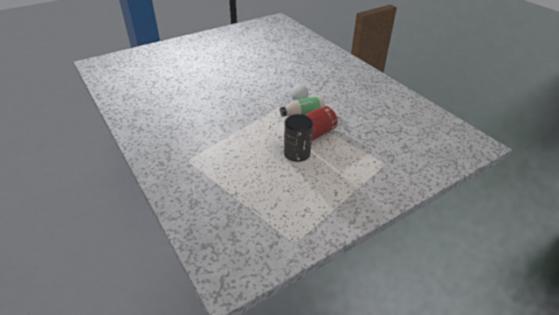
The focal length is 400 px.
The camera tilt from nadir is 49 deg.
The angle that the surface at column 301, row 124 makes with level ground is 1 deg.
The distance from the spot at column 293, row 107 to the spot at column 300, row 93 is 87 mm.
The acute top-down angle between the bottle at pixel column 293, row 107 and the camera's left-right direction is 19 deg.
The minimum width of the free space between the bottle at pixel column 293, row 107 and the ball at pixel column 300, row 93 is 24 mm.
